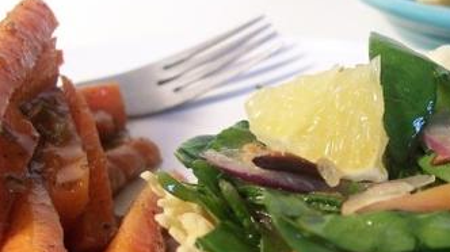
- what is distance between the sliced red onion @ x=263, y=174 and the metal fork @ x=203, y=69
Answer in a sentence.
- The sliced red onion @ x=263, y=174 and the metal fork @ x=203, y=69 sit about 11.5cm from each other.
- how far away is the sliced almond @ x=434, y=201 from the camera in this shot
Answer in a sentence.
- The estimated depth of the sliced almond @ x=434, y=201 from the camera is 20.9cm.
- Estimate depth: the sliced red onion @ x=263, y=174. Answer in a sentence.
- The distance from the camera to the sliced red onion @ x=263, y=174 is 22.1cm.
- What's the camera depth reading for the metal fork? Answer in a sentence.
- The distance from the camera to the metal fork is 33.0cm.
